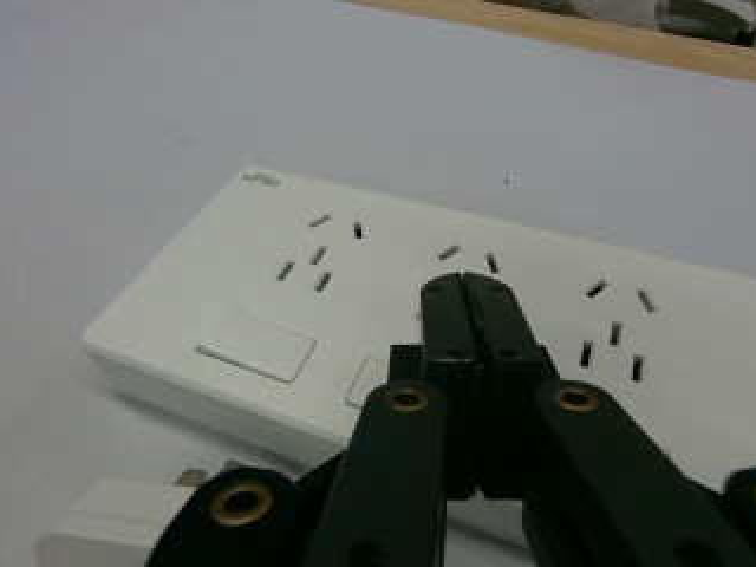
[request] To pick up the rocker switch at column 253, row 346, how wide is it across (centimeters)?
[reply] Just about 1.4 cm.
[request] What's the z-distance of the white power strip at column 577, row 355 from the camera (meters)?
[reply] Approximately 0.130 m.
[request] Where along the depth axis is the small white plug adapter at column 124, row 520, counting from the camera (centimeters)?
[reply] 9.4 cm from the camera.
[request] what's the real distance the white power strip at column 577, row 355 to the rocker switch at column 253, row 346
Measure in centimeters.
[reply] Best guess: 8.3 cm.
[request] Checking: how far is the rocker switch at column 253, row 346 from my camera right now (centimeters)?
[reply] Roughly 13.3 cm from the viewpoint.
